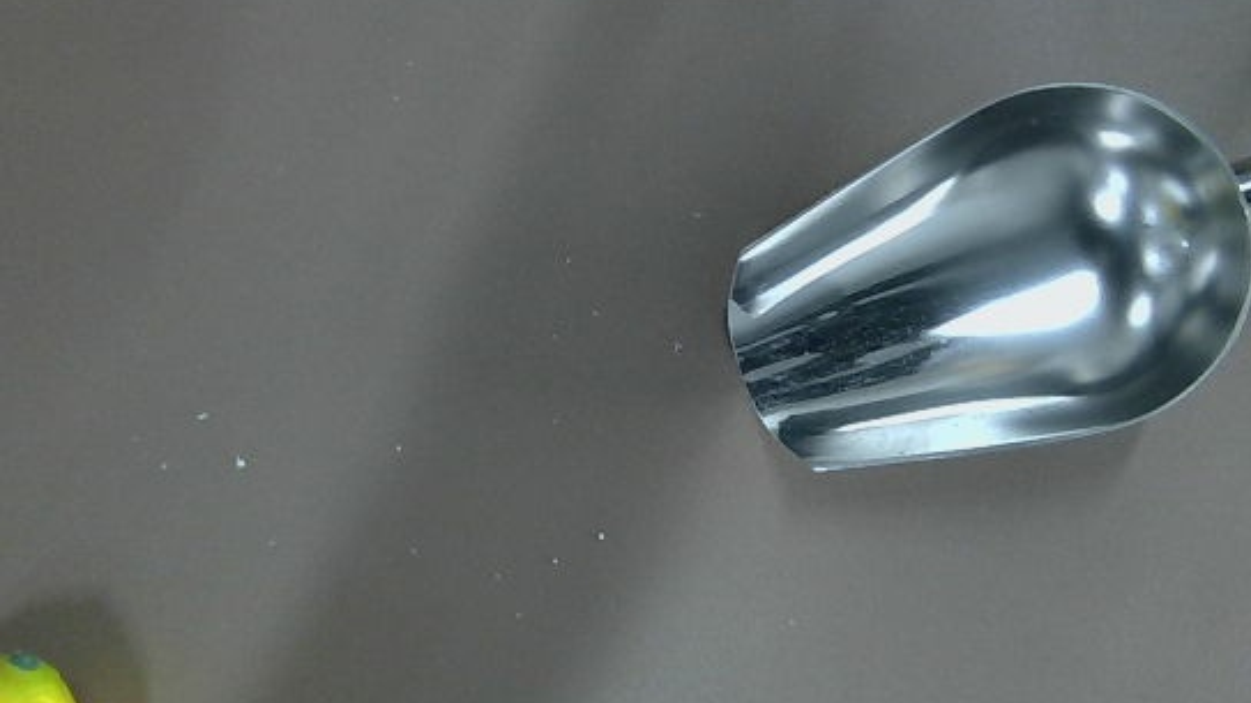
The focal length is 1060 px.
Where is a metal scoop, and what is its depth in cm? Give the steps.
Position in the image: (1037, 277)
Endpoints: (1083, 86), (1131, 421)
Size in the image = sqrt((1131 - 1083)^2 + (421 - 86)^2) = 338 px
Real size ≈ 9.4 cm
Depth = focal length * real size / size in the image = 1060 * 9.4 / 338 = 29.5 cm
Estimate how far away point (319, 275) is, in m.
0.340
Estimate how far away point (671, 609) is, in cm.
33.0
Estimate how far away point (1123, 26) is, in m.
0.336
